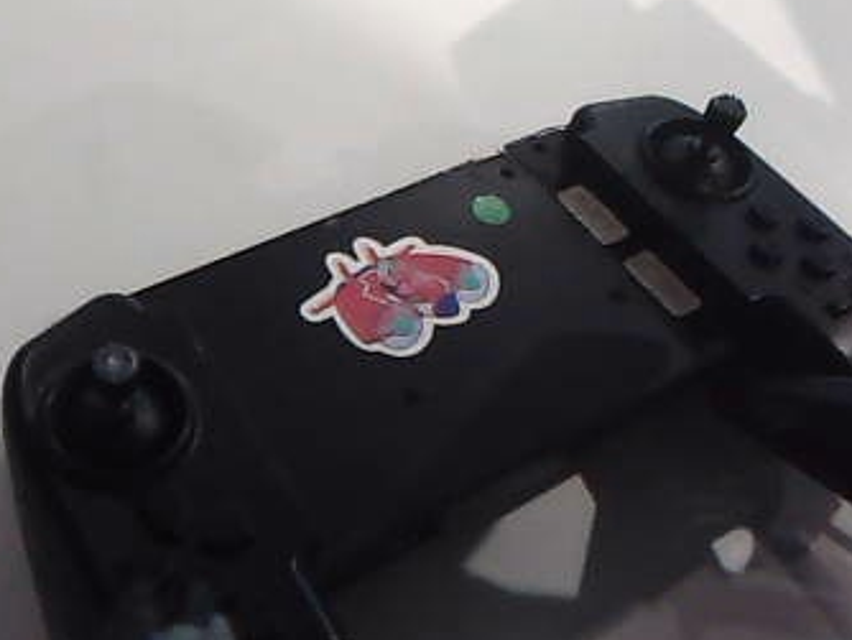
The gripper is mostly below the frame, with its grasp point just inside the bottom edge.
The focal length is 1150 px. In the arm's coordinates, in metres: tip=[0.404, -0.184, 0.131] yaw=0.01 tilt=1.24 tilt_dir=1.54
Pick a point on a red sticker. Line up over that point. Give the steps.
Red sticker: pixel (401, 297)
Going straight down, the gripper lands: below the picture
Error right in the picture ≈ 0.052 m
Error up in the picture ≈ 0.127 m
Picture right, in the arm's axes = (cos(yaw), sin(yaw)) = (cos(0.01), sin(0.01)) = (1.000, 0.010)
Picture up, in the arm's axes = (-sin(yaw), cos(yaw)) = (-0.010, 1.000)
Move = error right × picture right + error up × picture up = 0.052 × (1.000, 0.010) + 0.127 × (-0.010, 1.000) = (0.051, 0.128) m
Goal = tip + move = (0.404, -0.184) + (0.051, 0.128) = (0.455, -0.056) m
Distance to move = √(0.051² + 0.128²) = 0.138 m
Lined up to begin with (within 0.02 m)? 0.138 ≥ 0.02, so no
